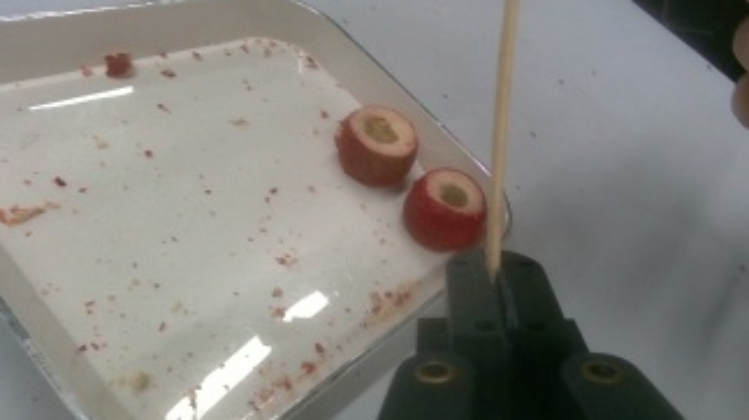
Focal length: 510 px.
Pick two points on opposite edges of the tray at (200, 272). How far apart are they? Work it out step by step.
Physical size ~ 14.7 cm
Edge pixels: (52, 14), (342, 369)
Apparent size = sqrt((342 - 52)**2 + (369 - 14)**2) = 458 px
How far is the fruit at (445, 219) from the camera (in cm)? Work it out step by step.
Physical size ~ 3.0 cm
Edge pixels: (445, 168), (445, 249)
Apparent size = 249 - 168 = 81 px
Depth = focal length * physical size / apparent size = 510 * 3.0 / 81 = 18.9 cm
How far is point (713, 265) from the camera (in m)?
0.255
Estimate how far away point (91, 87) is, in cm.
16.9
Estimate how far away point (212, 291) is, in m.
0.146
